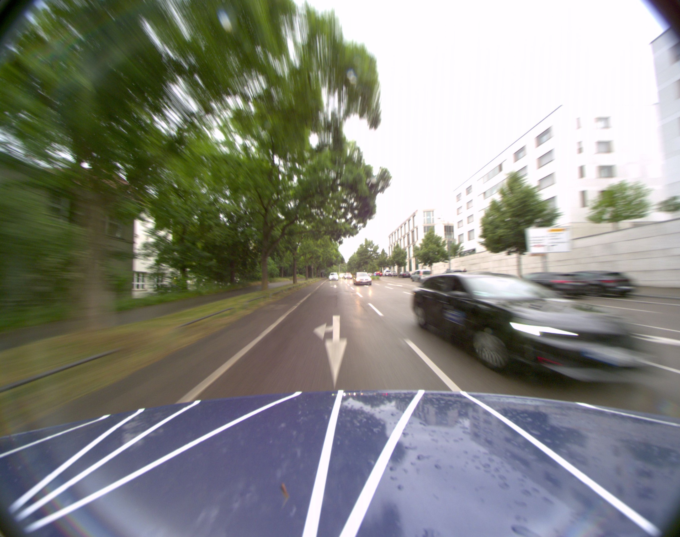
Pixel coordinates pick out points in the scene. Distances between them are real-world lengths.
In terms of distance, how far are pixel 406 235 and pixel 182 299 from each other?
67571 millimetres

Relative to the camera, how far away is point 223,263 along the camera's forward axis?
2077 centimetres

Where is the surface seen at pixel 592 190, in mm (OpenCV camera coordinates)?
(28712, -9201, 27269)

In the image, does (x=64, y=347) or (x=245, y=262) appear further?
(x=245, y=262)

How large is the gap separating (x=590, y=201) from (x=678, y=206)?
13.3 metres

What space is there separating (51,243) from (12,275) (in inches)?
52.2

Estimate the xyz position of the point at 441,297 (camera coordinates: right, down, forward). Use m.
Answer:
(2.42, 0.64, 5.77)

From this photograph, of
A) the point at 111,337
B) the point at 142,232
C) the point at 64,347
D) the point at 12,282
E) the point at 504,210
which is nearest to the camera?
the point at 64,347

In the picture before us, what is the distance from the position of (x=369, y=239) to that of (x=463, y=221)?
20788 millimetres

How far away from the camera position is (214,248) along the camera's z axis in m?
20.6

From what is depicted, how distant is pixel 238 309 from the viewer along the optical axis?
9783 millimetres

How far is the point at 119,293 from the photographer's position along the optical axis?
773 inches

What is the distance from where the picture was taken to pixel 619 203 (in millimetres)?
27157

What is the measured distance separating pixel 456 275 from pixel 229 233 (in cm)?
2549

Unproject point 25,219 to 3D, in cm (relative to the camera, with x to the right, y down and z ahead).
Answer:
(-1008, -165, 762)

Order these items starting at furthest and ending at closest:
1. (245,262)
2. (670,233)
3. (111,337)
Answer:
(245,262), (670,233), (111,337)

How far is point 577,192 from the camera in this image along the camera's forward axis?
27.2 meters

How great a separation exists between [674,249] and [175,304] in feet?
99.9

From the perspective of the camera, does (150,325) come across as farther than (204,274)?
No

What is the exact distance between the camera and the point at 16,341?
5.78 metres

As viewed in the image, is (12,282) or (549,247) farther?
(549,247)

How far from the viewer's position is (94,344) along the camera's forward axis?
13.7 feet

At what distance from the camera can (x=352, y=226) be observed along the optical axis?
1884 cm
